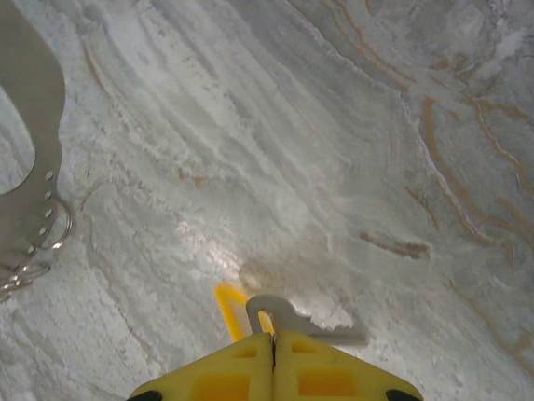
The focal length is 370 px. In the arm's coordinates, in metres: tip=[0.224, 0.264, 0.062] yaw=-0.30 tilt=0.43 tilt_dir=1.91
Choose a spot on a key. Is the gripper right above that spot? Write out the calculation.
Key: pixel (292, 317)
Where the gripper would land: (306, 293)
Gap right in the picture ≈ -0.005 m
Gap up in the picture ≈ -0.010 m
Picture right, in the arm's axes = (cos(yaw), sin(yaw)) = (cos(-0.30), sin(-0.30)) = (0.955, -0.296)
Picture up, in the arm's axes = (-sin(yaw), cos(yaw)) = (0.296, 0.955)
Move = gap right × picture right + gap up × picture up = -0.005 × (0.955, -0.296) + (-0.010) × (0.296, 0.955) = (-0.008, -0.008) m
Target = tip + move = (0.224, 0.264) + (-0.008, -0.008) = (0.216, 0.256) m
Distance to move = √((-0.008)² + (-0.008)²) = 0.011 m
Lined up (within 0.02 m)? 0.011 < 0.02, so yes
